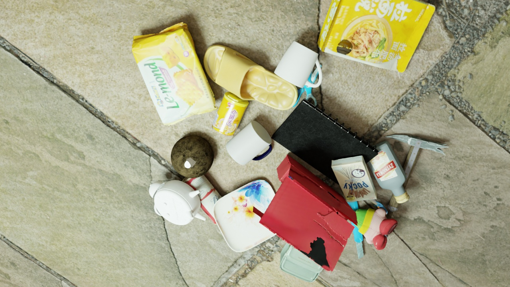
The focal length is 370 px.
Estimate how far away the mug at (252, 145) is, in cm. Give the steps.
Opposite edges: (233, 160), (267, 131)
Real span parallel to the image plane ≈ 12.0 cm
Span in pixels = √((267 − 233)² + (160 − 131)²) = 45 px
Depth = focal length × real span / span in pixels = 370 × 12.0 / 45 = 98.7 cm
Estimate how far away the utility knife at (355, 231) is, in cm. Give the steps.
Opposite edges: (352, 201), (362, 257)
Real span parallel to the image plane ≈ 16.4 cm
Span in pixels = √((362 − 352)² + (257 − 201)²) = 57 px
Depth = focal length × real span / span in pixels = 370 × 16.4 / 57 = 106.5 cm
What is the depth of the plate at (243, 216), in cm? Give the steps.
Opposite edges: (216, 223), (275, 193)
Real span parallel to the image plane ≈ 19.2 cm
Span in pixels = √((275 − 216)² + (223 − 193)²) = 66 px
Depth = focal length × real span / span in pixels = 370 × 19.2 / 66 = 107.6 cm
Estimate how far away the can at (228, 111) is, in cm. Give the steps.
Opposite edges: (237, 96), (220, 133)
Real span parallel to the image plane ≈ 10.6 cm
Span in pixels = √((237 − 220)² + (133 − 96)²) = 41 px
Depth = focal length × real span / span in pixels = 370 × 10.6 / 41 = 95.7 cm
